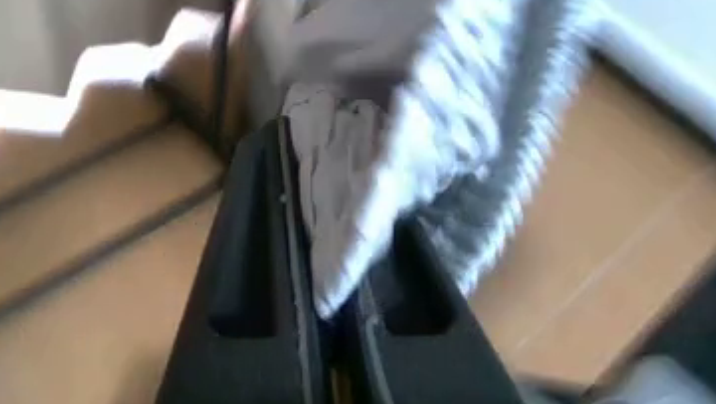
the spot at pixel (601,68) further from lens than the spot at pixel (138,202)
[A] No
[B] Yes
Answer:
[B]
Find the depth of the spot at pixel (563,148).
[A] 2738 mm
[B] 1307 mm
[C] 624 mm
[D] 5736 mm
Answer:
[B]
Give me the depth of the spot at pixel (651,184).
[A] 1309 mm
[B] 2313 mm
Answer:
[A]
